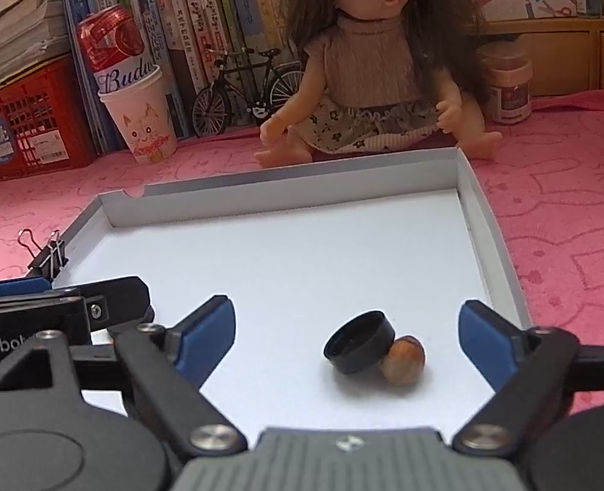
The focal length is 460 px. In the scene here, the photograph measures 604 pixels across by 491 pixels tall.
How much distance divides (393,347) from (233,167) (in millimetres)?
301

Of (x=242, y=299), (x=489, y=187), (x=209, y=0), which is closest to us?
(x=242, y=299)

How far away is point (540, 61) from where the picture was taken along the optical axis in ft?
1.319

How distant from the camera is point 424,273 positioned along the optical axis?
0.261m

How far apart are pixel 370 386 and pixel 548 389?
146 mm

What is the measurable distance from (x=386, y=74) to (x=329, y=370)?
0.273 meters

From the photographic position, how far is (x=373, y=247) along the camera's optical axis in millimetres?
293

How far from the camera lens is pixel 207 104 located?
1.746 ft

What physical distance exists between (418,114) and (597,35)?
8.80 inches

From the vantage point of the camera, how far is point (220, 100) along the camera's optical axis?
1.713 feet

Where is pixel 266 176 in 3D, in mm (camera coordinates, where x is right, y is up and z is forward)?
(-27, 52, 349)

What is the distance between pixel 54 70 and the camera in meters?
0.503

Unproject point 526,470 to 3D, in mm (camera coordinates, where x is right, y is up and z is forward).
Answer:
(28, -31, 51)

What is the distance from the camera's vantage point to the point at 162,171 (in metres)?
0.490

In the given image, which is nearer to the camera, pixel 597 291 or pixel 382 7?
pixel 597 291

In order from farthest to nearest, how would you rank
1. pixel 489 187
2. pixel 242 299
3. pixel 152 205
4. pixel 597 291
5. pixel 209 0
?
pixel 209 0 → pixel 152 205 → pixel 489 187 → pixel 242 299 → pixel 597 291

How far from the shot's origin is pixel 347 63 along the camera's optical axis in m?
0.392

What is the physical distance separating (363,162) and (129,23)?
0.316 m

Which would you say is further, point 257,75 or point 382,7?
point 257,75

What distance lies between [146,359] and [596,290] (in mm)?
231

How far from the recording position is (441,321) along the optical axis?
0.229 m

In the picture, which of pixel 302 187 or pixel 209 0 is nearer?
pixel 302 187

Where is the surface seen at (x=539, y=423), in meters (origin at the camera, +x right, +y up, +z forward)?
(0.036, -0.029, 0.063)
